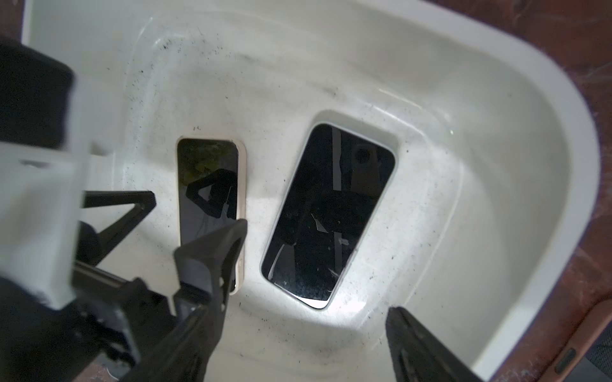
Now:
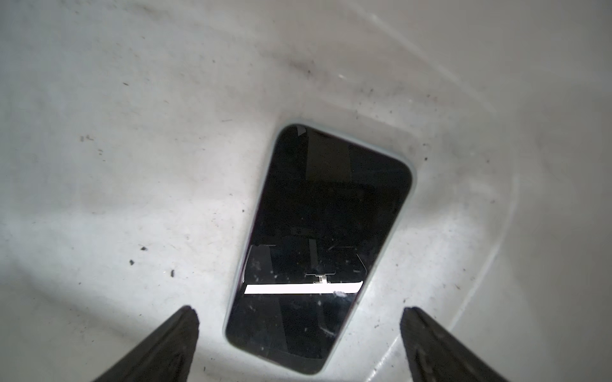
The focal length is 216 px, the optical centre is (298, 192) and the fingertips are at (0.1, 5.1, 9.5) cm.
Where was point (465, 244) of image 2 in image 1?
[435, 213]
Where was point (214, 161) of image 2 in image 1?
[271, 146]
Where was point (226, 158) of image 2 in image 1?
[278, 144]
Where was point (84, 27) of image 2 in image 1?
[210, 66]
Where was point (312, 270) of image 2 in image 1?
[325, 230]
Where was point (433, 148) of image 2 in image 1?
[412, 144]
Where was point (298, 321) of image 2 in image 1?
[312, 262]
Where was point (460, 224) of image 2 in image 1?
[432, 199]
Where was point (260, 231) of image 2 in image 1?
[293, 194]
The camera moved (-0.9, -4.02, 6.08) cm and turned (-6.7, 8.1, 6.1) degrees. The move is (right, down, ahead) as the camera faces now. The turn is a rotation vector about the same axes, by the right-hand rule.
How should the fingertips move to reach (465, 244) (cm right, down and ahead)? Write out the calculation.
Same point in image 1: (435, 213)
Lens distortion: small
With the camera's turn undone = (435, 213) rotated by (6.7, -8.1, -6.1) degrees = (395, 175)
Disparity in x = 395 - 465 = -70 px
Pixels from centre = 395 - 298 = 97 px
Depth = (focal length × move right - pixels from centre × move ahead) / disparity = (216 × (-0.9) - 97 × 6.08) / (-70) = (-194.4 - 589.76) / (-70) = -784.16 / (-70) = 11.2 cm
Right of the camera = (x - centre x) × depth / focal length = (465 - 298) × 11.2 / 216 = 8.7 cm
Down from the camera = (y - centre y) × depth / focal length = (244 - 192) × 11.2 / 216 = 2.7 cm
From the fingertips = (right, down, depth) - fingertips = (8.7, 2.7, 11.2) - (0.1, 5.1, 9.5) = (8.6, -2.4, 1.7) cm
Would closing now pinch that exact spot? no
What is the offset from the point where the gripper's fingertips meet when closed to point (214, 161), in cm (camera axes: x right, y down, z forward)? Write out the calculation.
Same point in image 1: (271, 146)
Lens distortion: small, but non-square pixels can throw off triangulation
Depth by eye ≈ 12.4 cm
Right of the camera = (x - centre x) × depth / focal length = (214 - 298) × 12.4 / 216 = -4.8 cm
Down from the camera = (y - centre y) × depth / focal length = (161 - 192) × 12.4 / 216 = -1.8 cm
From the fingertips = (right, down, depth) - fingertips = (-4.8, -1.8, 12.4) - (0.1, 5.1, 9.5) = (-4.9, -6.9, 2.9) cm
Would closing now pinch that exact spot? no
